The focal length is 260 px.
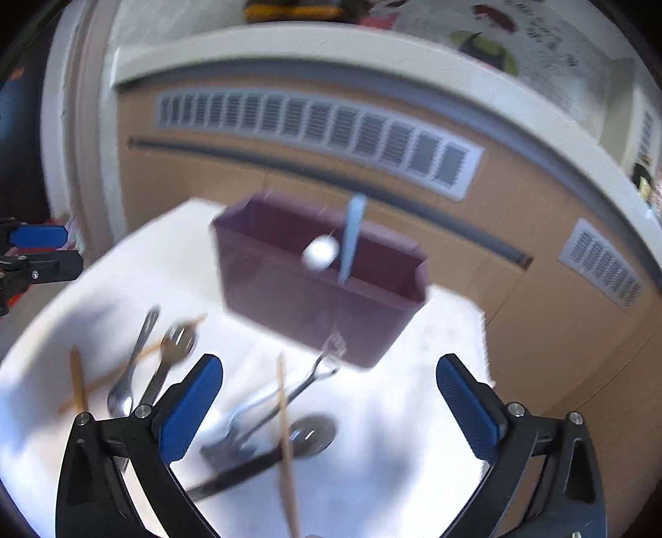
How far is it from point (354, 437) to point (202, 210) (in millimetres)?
427

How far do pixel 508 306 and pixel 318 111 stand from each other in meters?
0.426

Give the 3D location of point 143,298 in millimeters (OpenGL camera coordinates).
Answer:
(-220, -20, -242)

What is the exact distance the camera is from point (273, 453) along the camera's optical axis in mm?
163

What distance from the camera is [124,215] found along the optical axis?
56.0 cm

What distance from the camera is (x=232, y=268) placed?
0.213 meters

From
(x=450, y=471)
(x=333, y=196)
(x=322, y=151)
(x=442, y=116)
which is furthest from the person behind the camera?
(x=333, y=196)

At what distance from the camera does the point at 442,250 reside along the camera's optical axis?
1.150 feet

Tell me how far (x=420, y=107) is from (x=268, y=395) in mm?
362

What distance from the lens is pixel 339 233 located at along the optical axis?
242 millimetres

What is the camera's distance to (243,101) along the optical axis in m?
0.308

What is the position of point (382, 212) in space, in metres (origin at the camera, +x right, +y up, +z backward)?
(0.074, 0.098, -0.352)

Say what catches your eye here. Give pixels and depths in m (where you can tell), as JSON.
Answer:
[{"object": "purple bin", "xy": [315, 306], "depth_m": 0.207}, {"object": "white ball", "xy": [321, 253], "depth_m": 0.185}, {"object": "steel fork", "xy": [308, 381], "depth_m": 0.223}, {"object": "black-handled utensil", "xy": [236, 472], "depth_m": 0.143}, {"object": "pale blue plastic spoon", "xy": [352, 236]}, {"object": "slotted steel spoon", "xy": [308, 437], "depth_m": 0.175}]

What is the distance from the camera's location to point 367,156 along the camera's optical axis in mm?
312

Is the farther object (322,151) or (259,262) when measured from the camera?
(322,151)

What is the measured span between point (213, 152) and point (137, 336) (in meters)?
0.340

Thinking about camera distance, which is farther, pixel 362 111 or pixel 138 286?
pixel 362 111

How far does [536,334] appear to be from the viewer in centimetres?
36.1
